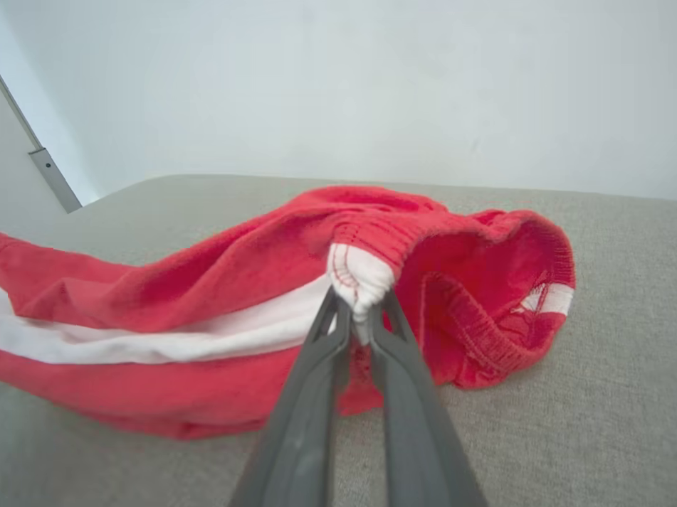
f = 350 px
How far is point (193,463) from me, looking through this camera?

about 6.9 inches

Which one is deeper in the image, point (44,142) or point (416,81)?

point (44,142)

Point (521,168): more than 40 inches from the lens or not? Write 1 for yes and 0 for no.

0

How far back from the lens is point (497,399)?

about 6.6 inches

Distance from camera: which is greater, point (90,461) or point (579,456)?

point (90,461)

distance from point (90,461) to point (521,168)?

about 23.4 inches

